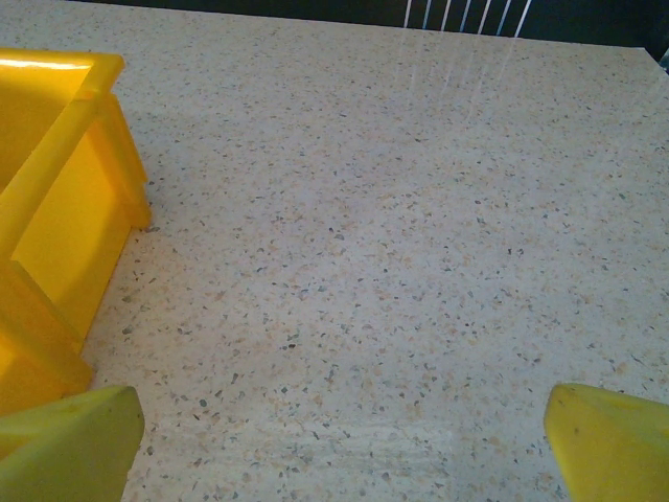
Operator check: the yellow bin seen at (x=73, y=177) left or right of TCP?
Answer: left
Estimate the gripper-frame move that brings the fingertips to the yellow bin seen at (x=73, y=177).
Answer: left: 10.3 centimetres, then up: 3.0 centimetres, then forward: 8.6 centimetres
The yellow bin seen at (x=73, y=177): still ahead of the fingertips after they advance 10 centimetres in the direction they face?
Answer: no
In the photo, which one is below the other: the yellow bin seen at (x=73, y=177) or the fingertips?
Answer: the fingertips
